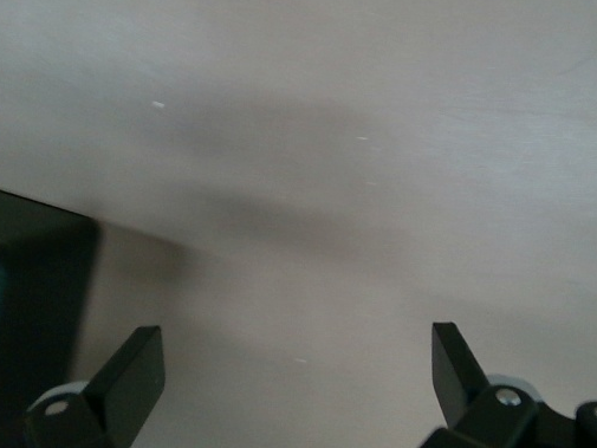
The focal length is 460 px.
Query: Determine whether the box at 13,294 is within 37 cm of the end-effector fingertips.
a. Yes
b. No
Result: a
